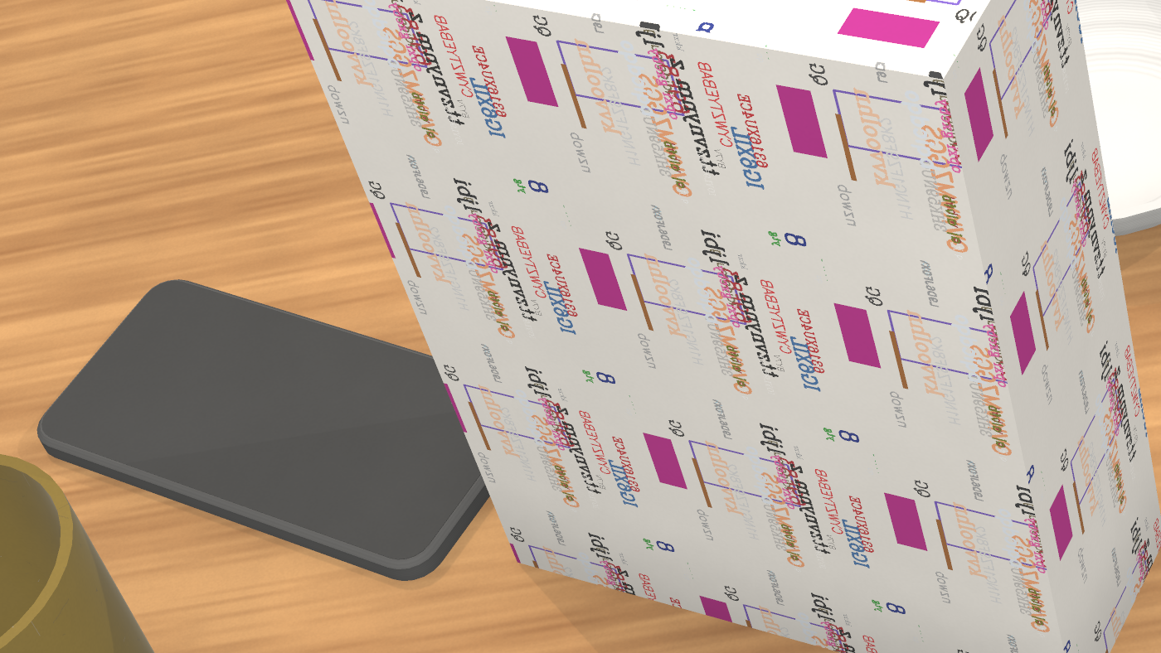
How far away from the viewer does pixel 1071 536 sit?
673 millimetres

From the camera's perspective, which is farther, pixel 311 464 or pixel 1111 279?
pixel 311 464

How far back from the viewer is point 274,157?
3.009ft

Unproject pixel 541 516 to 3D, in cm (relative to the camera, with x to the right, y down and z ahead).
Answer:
(-1.0, 4.8, 75.5)

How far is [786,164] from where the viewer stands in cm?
60.0

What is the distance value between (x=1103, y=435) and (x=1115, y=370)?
1.5 cm

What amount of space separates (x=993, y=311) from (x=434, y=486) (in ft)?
0.759

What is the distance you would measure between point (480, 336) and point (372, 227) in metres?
0.185

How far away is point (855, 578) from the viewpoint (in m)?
0.704

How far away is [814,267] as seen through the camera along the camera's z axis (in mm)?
621

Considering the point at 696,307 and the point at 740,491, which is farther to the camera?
the point at 740,491

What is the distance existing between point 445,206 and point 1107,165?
0.232 m

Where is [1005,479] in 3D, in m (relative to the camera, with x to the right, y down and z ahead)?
(0.092, 0.033, 0.645)

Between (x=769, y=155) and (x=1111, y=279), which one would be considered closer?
(x=769, y=155)

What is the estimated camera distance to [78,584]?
0.686m

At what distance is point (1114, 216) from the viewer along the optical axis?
0.776 metres

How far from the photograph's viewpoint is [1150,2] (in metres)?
0.845
